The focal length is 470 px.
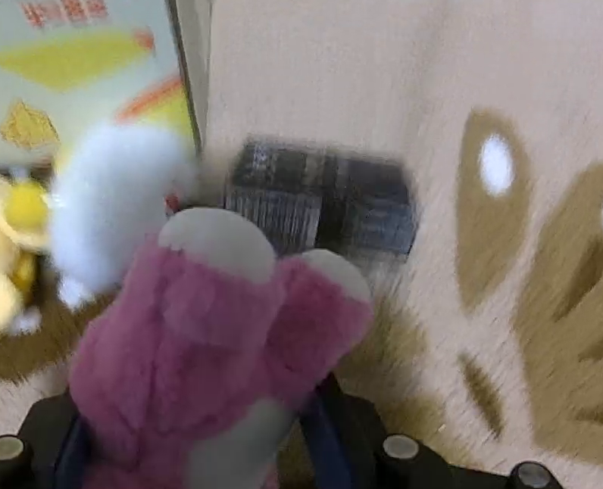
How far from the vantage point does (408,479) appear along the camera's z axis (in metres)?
0.072

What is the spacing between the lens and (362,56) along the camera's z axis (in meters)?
0.220

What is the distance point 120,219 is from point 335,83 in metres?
0.128

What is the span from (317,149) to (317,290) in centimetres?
11.7

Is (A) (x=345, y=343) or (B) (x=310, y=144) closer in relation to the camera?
(A) (x=345, y=343)

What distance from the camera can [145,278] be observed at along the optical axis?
0.075 meters

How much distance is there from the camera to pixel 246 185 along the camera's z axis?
15.9cm

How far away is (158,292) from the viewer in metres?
0.073

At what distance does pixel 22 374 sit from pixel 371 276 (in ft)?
0.475

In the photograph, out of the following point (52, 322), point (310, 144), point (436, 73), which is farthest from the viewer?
point (436, 73)

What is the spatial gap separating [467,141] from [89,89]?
0.538 feet

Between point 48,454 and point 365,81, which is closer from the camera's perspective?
point 48,454

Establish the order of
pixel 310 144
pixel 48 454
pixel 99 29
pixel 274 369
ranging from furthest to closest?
pixel 310 144, pixel 99 29, pixel 274 369, pixel 48 454

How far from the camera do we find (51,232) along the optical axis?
0.434ft

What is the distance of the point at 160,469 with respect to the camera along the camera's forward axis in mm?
79

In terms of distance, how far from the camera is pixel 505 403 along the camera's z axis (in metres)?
0.170

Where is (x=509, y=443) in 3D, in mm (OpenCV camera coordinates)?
(89, 79, 165)

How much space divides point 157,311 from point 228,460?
1.48 inches

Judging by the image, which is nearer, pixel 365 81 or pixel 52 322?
pixel 52 322

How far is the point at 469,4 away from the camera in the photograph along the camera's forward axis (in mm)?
245

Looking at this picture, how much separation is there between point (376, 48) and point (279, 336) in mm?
182

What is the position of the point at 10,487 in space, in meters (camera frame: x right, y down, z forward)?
(-0.047, 0.043, 0.060)

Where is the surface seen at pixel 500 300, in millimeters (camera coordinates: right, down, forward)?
(85, 23, 183)
